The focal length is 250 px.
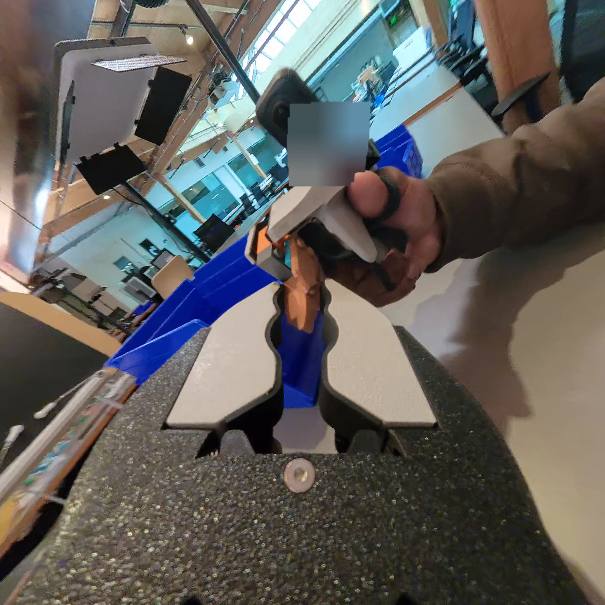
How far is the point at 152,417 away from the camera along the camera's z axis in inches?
2.53

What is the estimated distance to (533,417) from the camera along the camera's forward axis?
0.178 metres

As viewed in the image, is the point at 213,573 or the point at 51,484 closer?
the point at 213,573

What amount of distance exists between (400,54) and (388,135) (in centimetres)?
550.6

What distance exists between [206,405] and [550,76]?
5.769ft

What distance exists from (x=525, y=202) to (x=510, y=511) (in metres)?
0.266

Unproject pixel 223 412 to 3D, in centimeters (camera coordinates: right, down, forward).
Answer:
(-2.0, 2.8, 6.5)

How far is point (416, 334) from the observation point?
0.291 metres

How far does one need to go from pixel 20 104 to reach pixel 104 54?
323.7 cm

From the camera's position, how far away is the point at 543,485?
15.4 cm

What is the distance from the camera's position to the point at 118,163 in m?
0.676

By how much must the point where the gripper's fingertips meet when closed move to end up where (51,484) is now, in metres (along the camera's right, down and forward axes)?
(-0.926, 0.680, 0.792)

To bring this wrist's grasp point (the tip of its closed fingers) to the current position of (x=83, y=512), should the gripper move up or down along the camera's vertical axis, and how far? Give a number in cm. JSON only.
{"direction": "down", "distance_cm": 4.9}

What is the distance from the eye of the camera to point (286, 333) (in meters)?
0.280

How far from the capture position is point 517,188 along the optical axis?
217 millimetres

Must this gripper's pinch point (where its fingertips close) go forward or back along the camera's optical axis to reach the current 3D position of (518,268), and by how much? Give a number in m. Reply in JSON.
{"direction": "forward", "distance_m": 0.124}

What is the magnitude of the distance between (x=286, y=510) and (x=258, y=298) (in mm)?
78

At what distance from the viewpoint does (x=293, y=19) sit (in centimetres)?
485.9

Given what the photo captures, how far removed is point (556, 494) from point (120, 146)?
0.986 meters

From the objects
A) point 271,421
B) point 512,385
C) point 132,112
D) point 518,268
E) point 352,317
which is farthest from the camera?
point 132,112

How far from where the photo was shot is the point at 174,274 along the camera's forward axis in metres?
1.955

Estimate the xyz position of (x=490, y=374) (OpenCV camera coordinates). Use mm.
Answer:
(159, 61, 215)

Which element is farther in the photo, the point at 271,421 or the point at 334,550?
the point at 271,421

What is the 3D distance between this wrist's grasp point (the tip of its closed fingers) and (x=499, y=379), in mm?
188

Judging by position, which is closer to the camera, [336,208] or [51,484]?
[336,208]

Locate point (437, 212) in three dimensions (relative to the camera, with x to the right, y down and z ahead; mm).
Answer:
(115, -77, 217)

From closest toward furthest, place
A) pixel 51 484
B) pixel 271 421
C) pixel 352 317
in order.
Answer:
pixel 271 421, pixel 352 317, pixel 51 484
